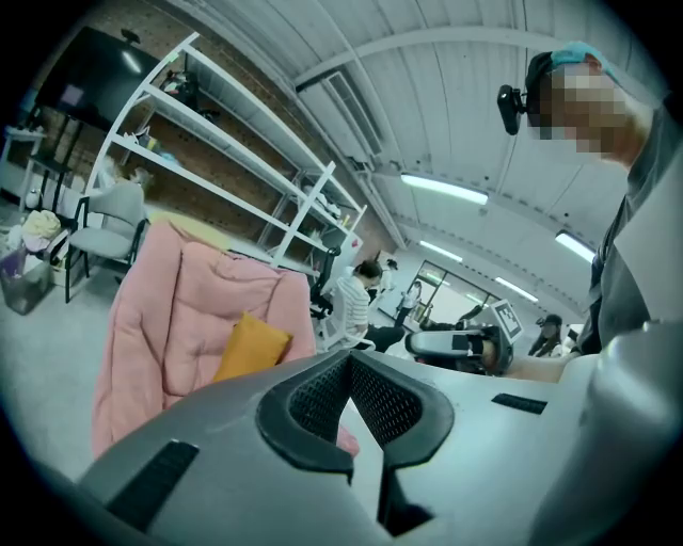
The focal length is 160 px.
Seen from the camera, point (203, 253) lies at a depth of 0.42 meters.
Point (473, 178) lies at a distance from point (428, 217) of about 1.77 meters.
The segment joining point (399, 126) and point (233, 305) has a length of 2.52 meters.
